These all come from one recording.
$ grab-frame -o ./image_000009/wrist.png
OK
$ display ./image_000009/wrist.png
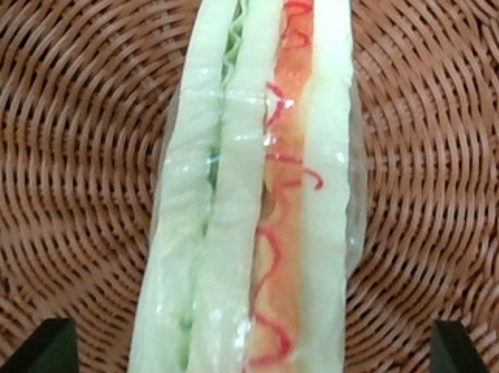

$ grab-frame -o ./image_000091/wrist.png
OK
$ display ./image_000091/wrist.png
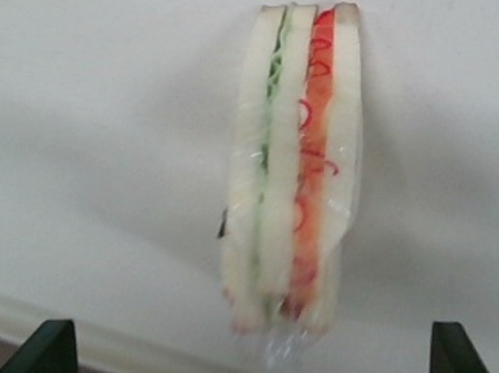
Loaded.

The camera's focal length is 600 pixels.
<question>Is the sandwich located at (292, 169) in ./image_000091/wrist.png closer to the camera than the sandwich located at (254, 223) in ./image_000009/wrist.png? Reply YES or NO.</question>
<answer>NO.</answer>
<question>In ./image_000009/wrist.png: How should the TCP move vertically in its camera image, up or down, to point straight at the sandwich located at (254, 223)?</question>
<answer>up</answer>
